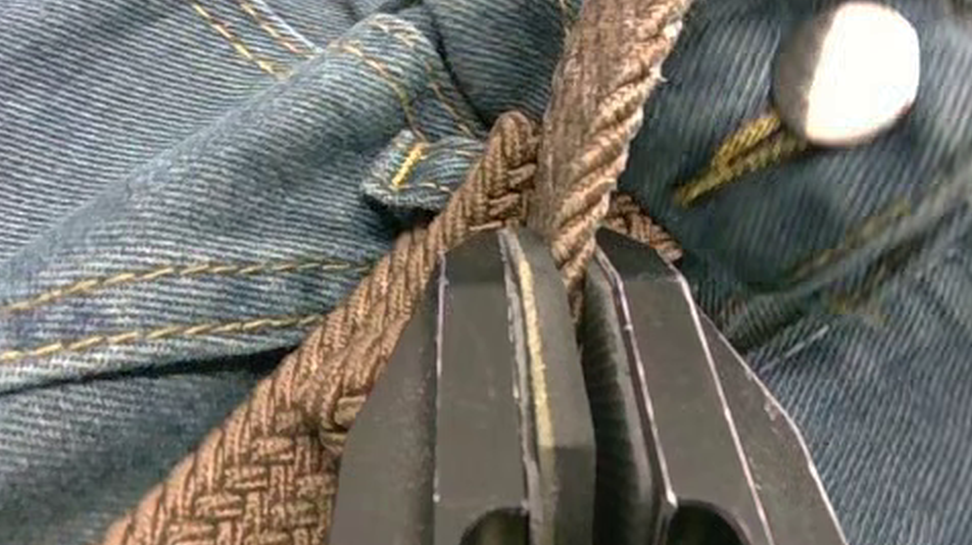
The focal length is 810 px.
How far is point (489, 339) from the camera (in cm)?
6.9
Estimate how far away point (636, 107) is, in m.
0.080
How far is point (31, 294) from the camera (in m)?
0.093
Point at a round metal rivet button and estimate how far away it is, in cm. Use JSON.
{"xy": [848, 68], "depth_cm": 9.1}
